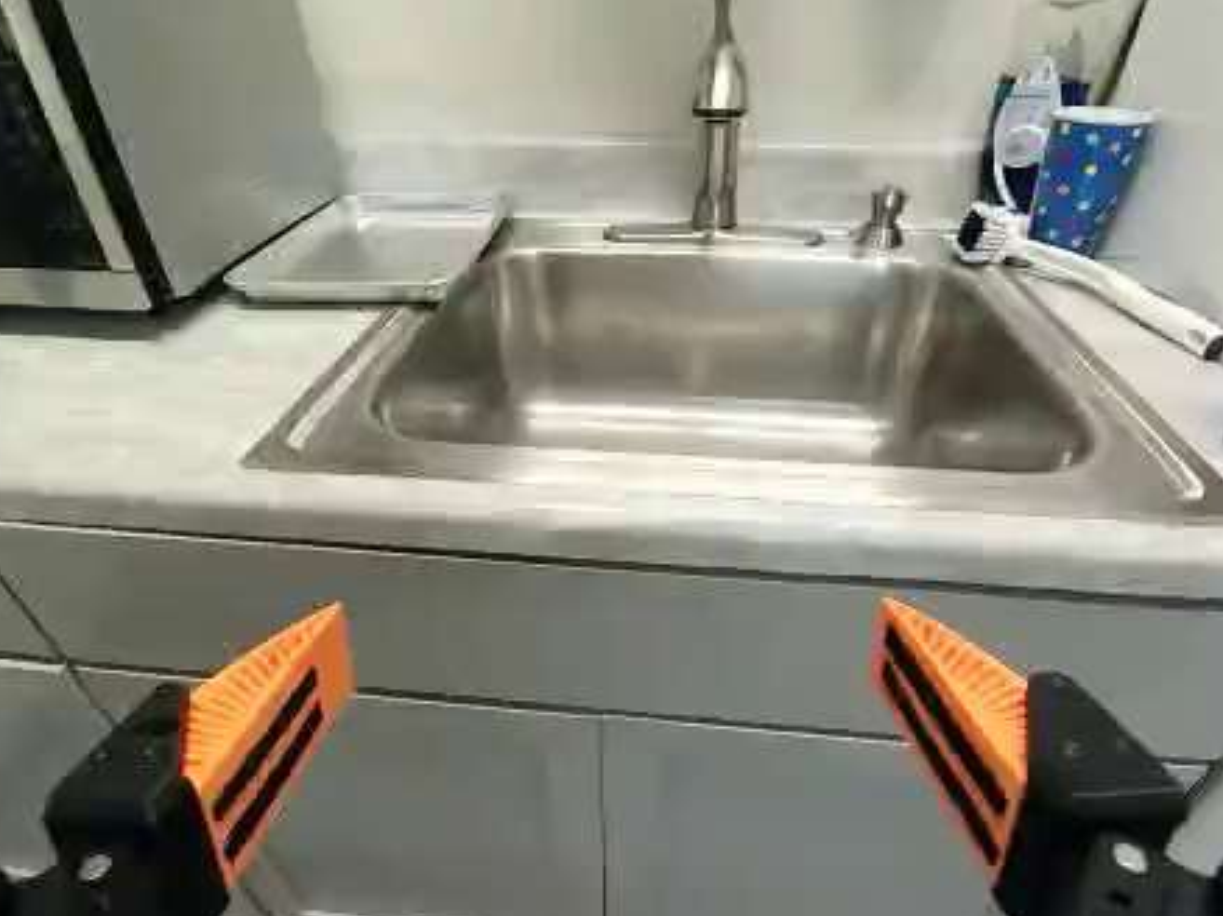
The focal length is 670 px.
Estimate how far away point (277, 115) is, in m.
0.759
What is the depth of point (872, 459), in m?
0.773
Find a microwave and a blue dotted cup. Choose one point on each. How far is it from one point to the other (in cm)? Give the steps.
Microwave: at (68, 76), depth ≈ 47.5 cm
Blue dotted cup: at (1098, 141), depth ≈ 62.7 cm
Offset across the image ≈ 86.1 cm
Depth offset = 62.7 - 47.5 = 15.2 cm
Distance = √(offset across the image² + depth offset²) = √(86.1² + 15.2²) = 87.4 cm
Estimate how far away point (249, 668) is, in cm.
14.5
